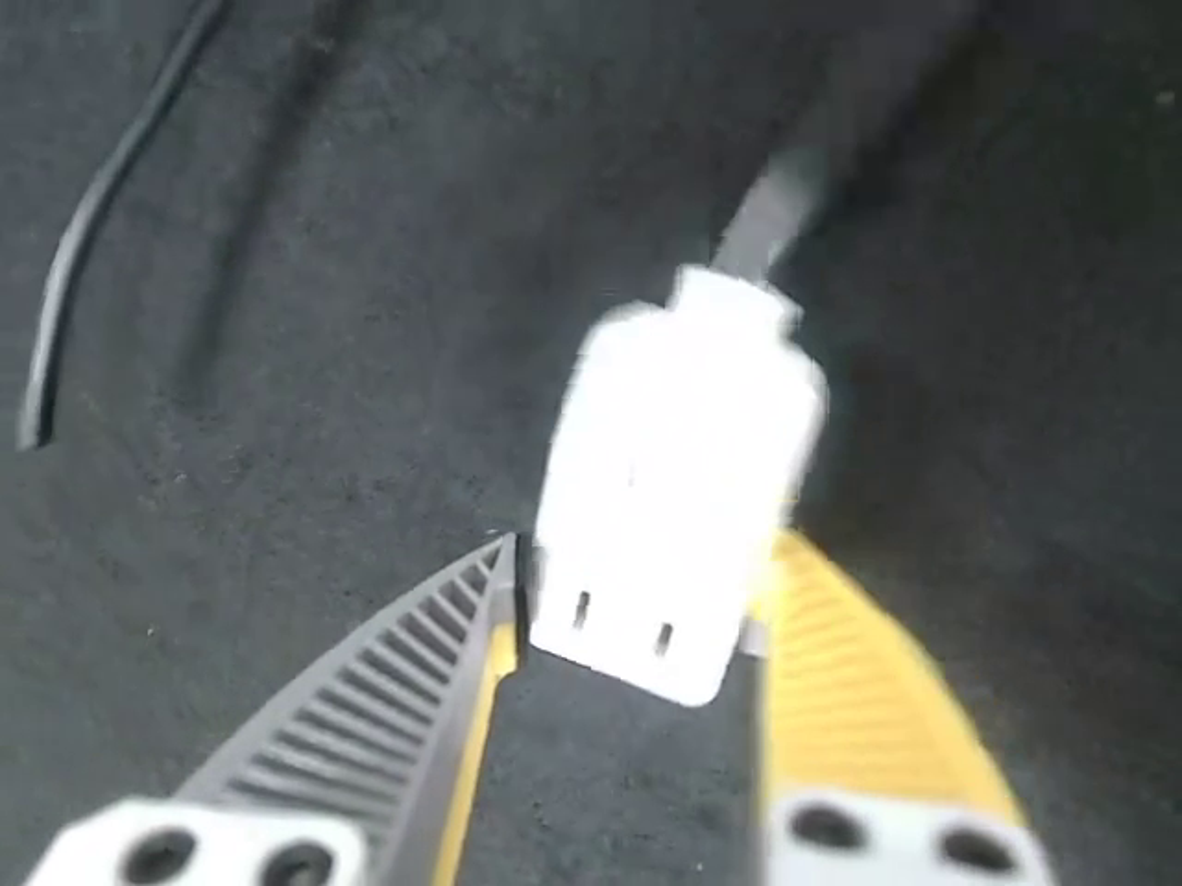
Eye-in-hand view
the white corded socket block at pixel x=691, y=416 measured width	0.029 m
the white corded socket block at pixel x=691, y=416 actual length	0.053 m
